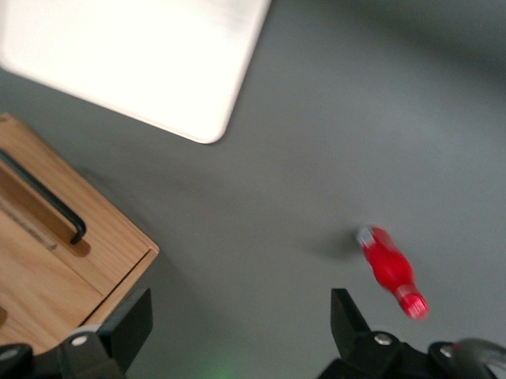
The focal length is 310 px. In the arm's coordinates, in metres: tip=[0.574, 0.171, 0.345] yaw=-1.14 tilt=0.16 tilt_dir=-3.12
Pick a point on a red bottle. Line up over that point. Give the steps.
Red bottle: at (389, 269)
Spot straight below the gripper: (265, 162)
Offset right in the image ~ 0.169 m
Offset up in the image ~ -0.123 m
Image right, in the arm's axes = (cos(yaw), sin(yaw)) = (cos(-1.14), sin(-1.14)) = (0.418, -0.909)
Image up, in the arm's axes = (-sin(yaw), cos(yaw)) = (0.909, 0.418)
Move = offset right * image right + offset up * image up = 0.169 * (0.418, -0.909) + (-0.123) * (0.909, 0.418) = (-0.041, -0.205) m
New position = tip + move = (0.574, 0.171) + (-0.041, -0.205) = (0.533, -0.034) m
Length of the move = sqrt((-0.041)**2 + (-0.205)**2) = 0.209 m
Lined up before moving (within 0.02 m)? 0.209 >= 0.02, so no
